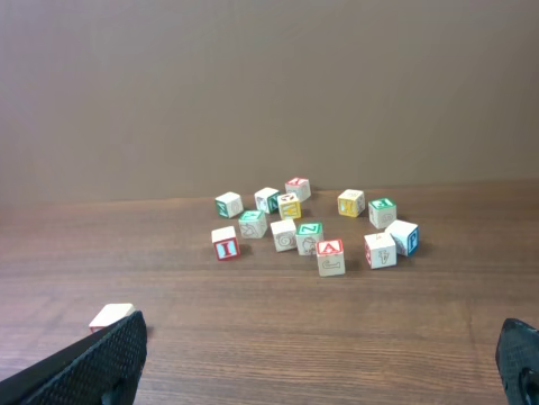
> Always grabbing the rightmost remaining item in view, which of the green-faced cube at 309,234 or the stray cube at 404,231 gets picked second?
The green-faced cube
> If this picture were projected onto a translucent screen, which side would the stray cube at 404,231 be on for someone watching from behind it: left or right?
Left
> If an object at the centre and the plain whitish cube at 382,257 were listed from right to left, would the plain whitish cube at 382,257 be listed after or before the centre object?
Before
